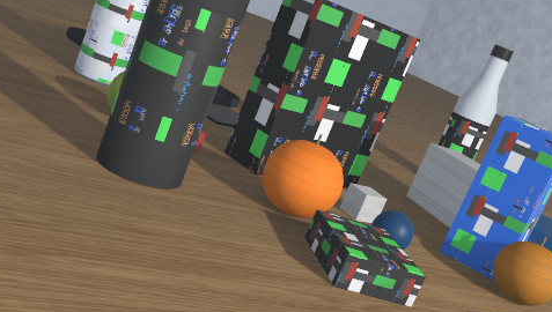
I'd like the distance from the camera to the ball @ [396, 227]. Roughly is fine.
about 628 millimeters
Can you tell how far the cube @ [362, 202] is from the camera? Roughly is fine.
about 710 millimeters
Between pixel [149, 158] and pixel [464, 265], which is further from where the shot was taken?
pixel [464, 265]
Give me the direct distance from the ball @ [396, 227] to pixel [272, 97]. Roughly is fine.
about 194 millimeters
